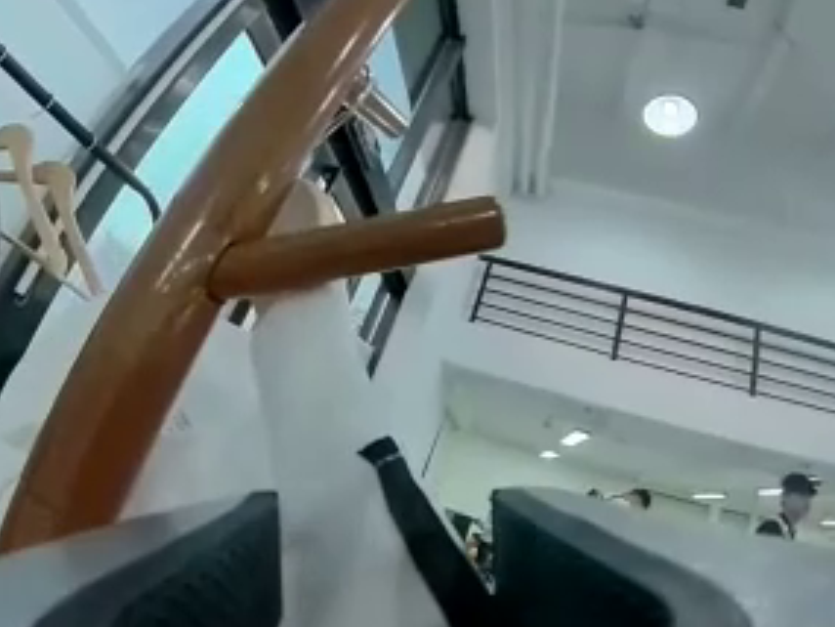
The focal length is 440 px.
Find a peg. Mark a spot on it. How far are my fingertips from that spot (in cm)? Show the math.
Where the fingertips would meet: pixel (422, 485), depth: about 11.0 cm
Peg: pixel (350, 241), depth: about 13.1 cm
Ahead = object depth - fingertip depth = 13.1 - 11.0 = 2.1 cm
Right of the fingertips: about -2.0 cm
Down from the fingertips: about -6.5 cm
Straight-line distance = sqrt(ahead^2 + right^2 + down^2) = sqrt(2.1^2 + (-2.0)^2 + (-6.5)^2) = 7.1 cm
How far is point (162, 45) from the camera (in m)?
1.085
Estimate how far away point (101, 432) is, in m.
0.108
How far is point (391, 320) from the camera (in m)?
3.546
